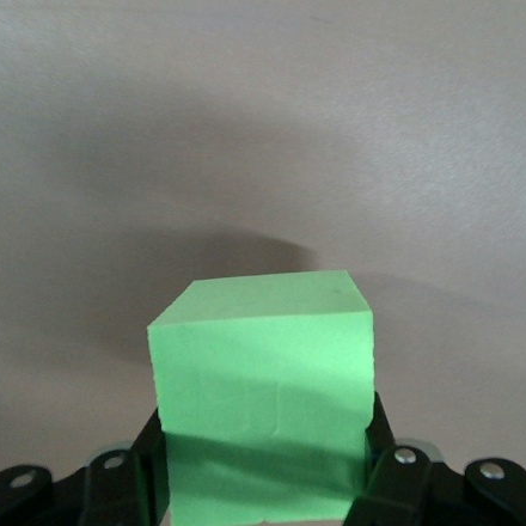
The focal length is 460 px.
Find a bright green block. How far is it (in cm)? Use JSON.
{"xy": [264, 359], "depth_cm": 11.9}
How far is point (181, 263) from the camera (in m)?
0.222
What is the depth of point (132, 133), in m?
0.210
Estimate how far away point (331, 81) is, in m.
0.204
